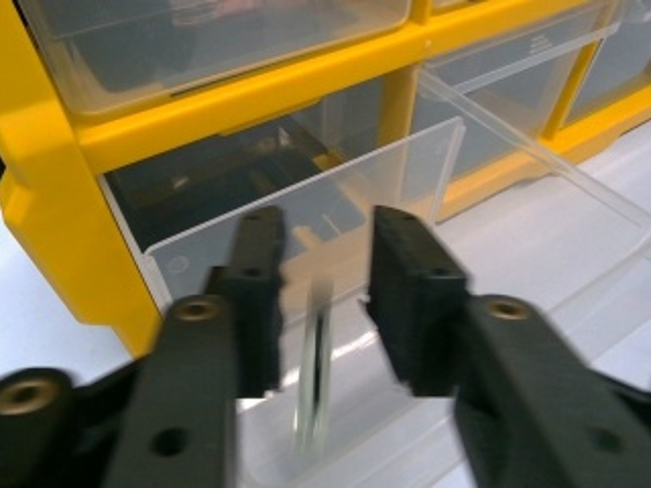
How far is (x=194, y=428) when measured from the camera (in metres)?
0.052

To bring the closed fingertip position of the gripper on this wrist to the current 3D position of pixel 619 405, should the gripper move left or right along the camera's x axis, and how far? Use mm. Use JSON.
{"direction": "right", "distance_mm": 34}

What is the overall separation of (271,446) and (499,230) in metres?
0.169

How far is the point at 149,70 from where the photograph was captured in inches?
4.55

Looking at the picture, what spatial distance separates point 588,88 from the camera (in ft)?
0.873

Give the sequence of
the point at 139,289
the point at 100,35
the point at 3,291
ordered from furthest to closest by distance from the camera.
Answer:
the point at 3,291 → the point at 139,289 → the point at 100,35

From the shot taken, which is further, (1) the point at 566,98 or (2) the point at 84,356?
(1) the point at 566,98

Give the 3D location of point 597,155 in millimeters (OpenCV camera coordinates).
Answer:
(178, -58, 301)

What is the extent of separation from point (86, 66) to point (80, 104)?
1.0 cm

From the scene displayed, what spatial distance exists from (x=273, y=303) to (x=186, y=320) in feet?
0.058

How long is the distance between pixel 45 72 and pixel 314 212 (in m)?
0.082

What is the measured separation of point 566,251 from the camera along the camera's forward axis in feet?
0.805

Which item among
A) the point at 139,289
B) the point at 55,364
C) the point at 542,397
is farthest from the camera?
the point at 55,364

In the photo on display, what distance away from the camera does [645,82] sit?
30.8 cm

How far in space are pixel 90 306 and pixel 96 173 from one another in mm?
46

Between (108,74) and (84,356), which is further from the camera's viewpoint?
(84,356)

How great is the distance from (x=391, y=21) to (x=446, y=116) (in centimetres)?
3.8

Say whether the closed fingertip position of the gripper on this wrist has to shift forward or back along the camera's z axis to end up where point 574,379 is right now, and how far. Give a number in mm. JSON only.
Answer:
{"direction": "back", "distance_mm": 52}

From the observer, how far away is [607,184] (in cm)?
28.2

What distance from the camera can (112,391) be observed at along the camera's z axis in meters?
0.069

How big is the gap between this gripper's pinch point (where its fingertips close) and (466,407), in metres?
0.048

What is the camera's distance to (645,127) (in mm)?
324

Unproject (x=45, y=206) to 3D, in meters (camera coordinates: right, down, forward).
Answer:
(-0.073, -0.010, 0.109)

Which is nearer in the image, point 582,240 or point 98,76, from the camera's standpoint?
point 98,76

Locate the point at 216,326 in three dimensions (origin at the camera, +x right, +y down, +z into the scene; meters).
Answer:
(-0.018, 0.014, 0.072)

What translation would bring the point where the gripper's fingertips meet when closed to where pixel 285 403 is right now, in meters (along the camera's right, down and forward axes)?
(-0.019, 0.059, 0.069)

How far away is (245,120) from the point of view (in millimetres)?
136
